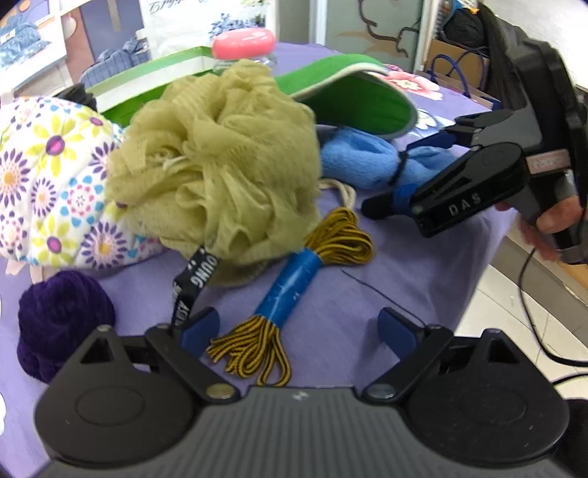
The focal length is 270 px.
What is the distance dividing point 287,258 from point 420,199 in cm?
9.1

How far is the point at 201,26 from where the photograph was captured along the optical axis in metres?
0.425

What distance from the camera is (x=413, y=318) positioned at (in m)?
0.147

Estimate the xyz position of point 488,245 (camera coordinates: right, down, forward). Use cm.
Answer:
(15.1, 0.1, 18.5)

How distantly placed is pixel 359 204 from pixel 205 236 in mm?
131

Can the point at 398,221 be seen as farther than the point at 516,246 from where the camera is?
No

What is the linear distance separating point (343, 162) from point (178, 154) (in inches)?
5.25

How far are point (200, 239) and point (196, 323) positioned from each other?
0.040 m

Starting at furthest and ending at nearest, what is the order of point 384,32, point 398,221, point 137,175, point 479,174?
point 384,32, point 398,221, point 479,174, point 137,175

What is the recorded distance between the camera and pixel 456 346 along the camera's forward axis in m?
0.079

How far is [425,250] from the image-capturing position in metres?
0.179

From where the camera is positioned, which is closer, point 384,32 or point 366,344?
point 366,344

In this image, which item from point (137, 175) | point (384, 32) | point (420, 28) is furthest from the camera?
point (420, 28)

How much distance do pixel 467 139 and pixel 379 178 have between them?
9.1cm

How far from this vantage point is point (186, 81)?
0.116 m

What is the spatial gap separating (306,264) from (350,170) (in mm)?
95

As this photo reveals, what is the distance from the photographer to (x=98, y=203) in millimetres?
134

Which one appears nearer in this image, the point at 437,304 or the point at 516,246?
the point at 437,304

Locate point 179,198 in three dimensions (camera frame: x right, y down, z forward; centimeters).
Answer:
(-5.8, -2.2, 11.9)

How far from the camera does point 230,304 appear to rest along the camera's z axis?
0.501 ft

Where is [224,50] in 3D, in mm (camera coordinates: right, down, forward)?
(-75, -187, 208)

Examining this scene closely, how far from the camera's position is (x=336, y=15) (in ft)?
2.068

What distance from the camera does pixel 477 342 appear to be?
7.5 centimetres
